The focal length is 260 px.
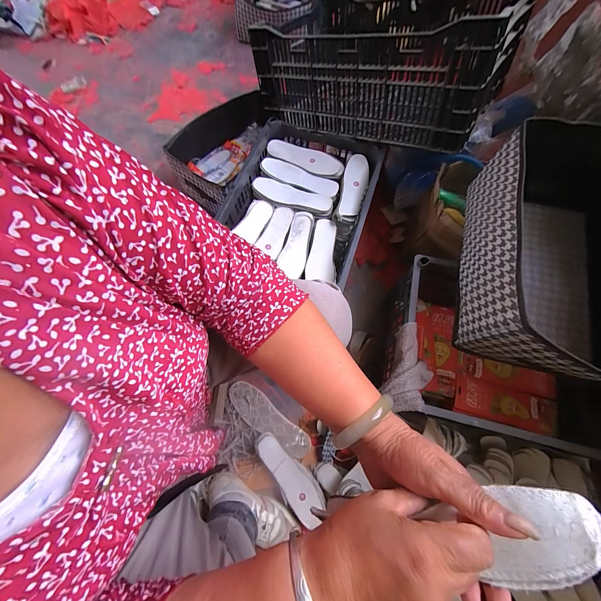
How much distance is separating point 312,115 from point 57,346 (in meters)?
0.881

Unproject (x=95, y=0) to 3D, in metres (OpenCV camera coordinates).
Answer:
(-1.246, -1.824, 1.604)

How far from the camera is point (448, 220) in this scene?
65.4cm

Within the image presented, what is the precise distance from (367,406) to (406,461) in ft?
0.170

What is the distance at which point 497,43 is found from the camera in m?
0.465

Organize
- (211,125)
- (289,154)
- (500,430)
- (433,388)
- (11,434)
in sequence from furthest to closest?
(211,125) > (289,154) > (433,388) > (500,430) > (11,434)

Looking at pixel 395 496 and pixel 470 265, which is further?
pixel 470 265

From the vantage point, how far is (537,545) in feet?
0.628

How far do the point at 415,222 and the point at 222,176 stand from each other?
2.366ft

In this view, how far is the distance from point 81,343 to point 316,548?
0.213 m

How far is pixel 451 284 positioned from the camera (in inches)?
26.16

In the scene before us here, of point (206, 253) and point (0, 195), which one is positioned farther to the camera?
point (206, 253)

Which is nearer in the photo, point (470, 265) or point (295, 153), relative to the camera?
point (470, 265)

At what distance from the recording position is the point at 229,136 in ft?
3.436

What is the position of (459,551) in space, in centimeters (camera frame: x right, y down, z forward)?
(10.0, 15.8, 16.7)

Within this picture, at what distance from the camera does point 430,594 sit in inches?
6.17

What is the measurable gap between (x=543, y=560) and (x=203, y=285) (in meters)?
0.335

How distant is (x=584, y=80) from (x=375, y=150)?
58.3 centimetres

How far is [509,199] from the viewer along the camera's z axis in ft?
1.508

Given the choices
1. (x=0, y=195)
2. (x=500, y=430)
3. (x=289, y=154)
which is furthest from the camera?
(x=289, y=154)

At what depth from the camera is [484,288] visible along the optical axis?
46.9 cm

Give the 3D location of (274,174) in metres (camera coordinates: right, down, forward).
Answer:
(-0.077, -0.371, 0.778)

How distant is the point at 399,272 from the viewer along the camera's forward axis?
0.836 m
